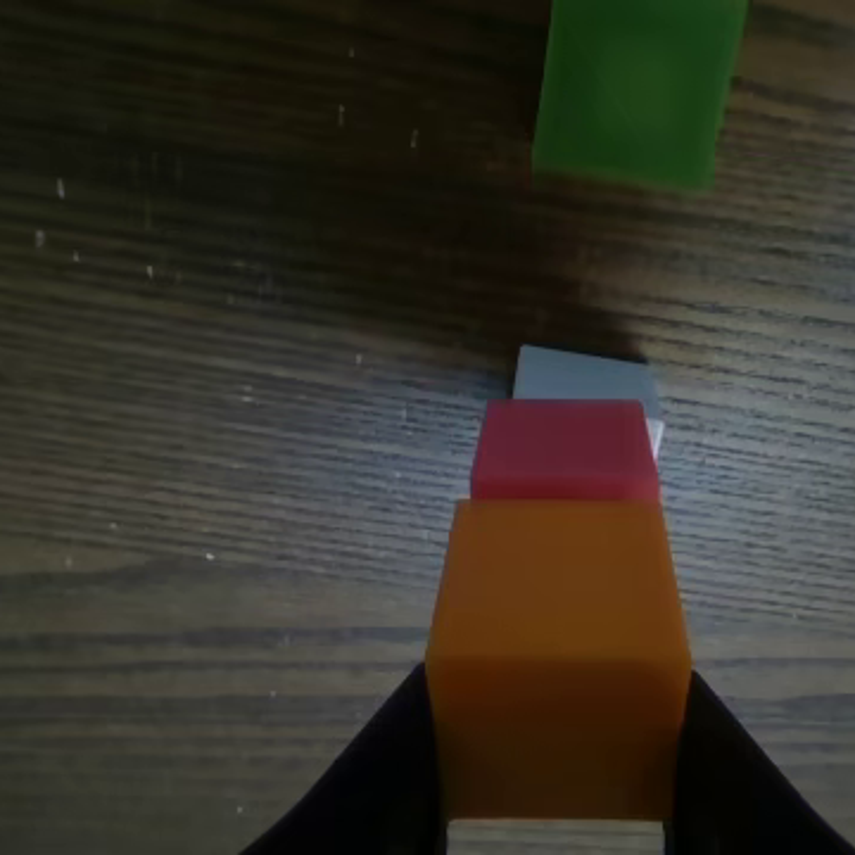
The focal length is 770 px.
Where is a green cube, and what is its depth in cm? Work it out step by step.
Pixel: (632, 89)
Endpoints: (545, 73), (726, 98)
Size in pixels = √((726 − 545)² + (98 − 73)²) = 183 px
Actual size ≈ 2.5 cm
Depth = focal length × actual size / size in pixels = 770 × 2.5 / 183 = 10.5 cm
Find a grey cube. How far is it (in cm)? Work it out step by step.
Pixel: (587, 378)
Endpoints: (517, 356), (660, 410)
Size in pixels = √((660 − 517)² + (410 − 356)²) = 153 px
Actual size ≈ 2.9 cm
Depth = focal length × actual size / size in pixels = 770 × 2.9 / 153 = 14.6 cm
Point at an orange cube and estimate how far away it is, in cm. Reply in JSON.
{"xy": [561, 630], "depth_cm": 8.1}
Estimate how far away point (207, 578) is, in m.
0.177
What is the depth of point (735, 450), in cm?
16.1
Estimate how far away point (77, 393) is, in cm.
15.7
